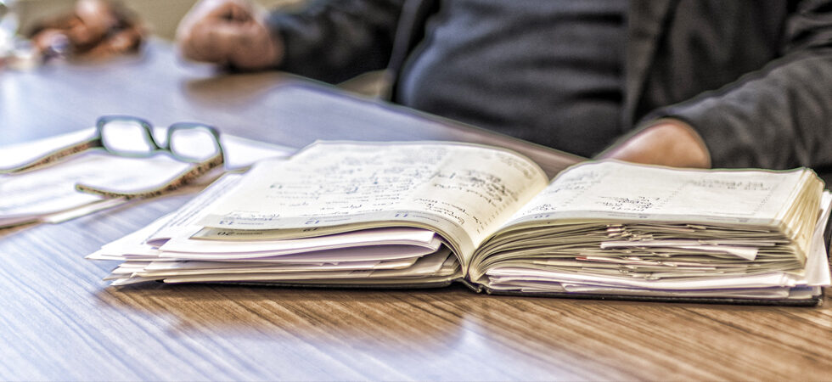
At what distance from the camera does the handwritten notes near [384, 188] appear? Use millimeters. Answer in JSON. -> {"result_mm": 568}
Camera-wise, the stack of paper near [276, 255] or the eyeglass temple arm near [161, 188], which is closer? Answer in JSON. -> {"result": "stack of paper"}
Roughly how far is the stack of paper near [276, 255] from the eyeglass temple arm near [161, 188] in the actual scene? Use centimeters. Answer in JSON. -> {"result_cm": 15.6}
